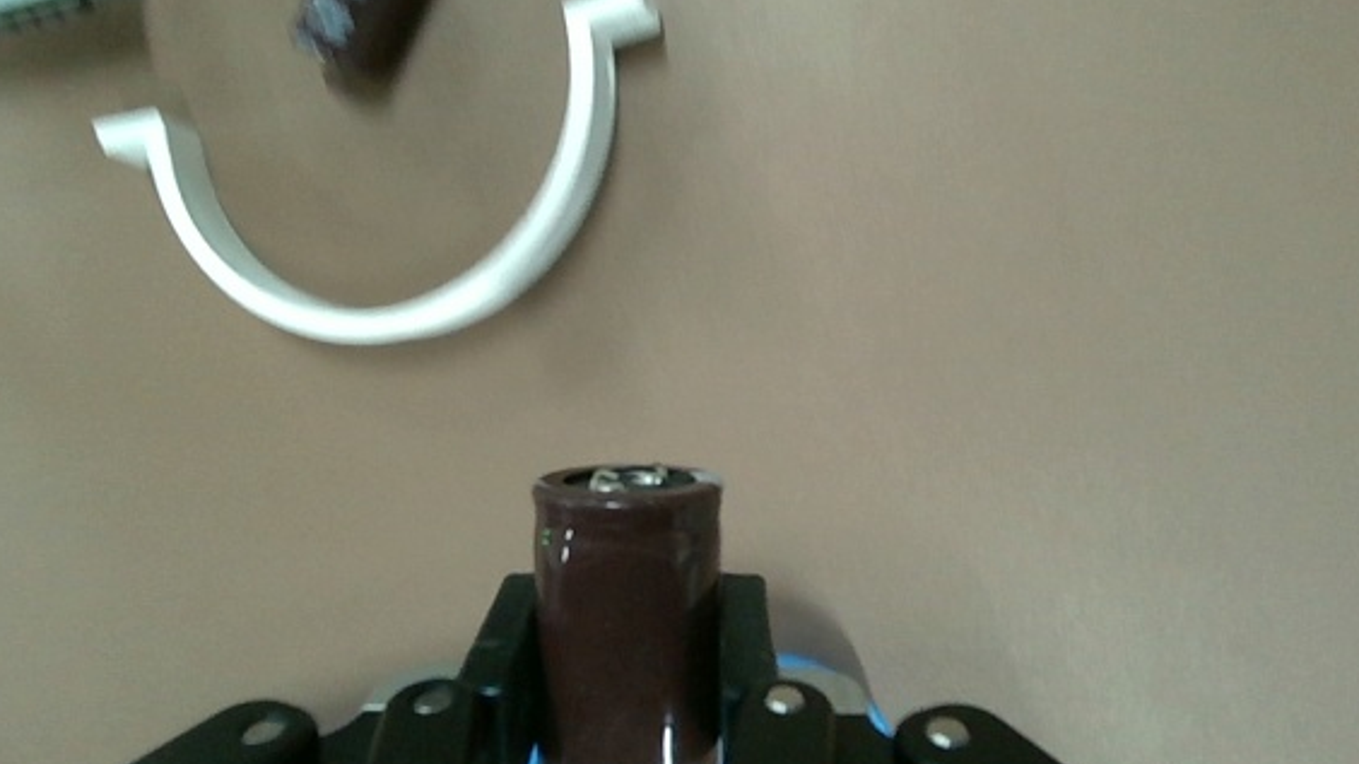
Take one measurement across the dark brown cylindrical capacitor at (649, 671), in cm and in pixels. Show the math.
Physical span: about 2.5 cm
Edge pixels: (545, 671), (716, 671)
Span in pixels = 716 - 545 = 171 px
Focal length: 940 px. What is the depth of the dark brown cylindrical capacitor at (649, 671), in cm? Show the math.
Depth = focal length * physical span / span in pixels = 940 * 2.5 / 171 = 13.7 cm
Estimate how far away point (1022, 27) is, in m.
0.29
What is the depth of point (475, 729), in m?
0.11
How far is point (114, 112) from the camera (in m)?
0.35
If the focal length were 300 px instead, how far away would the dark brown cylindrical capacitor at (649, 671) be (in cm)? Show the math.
Depth = focal length * physical span / span in pixels = 300 * 2.5 / 171 = 4.4 cm
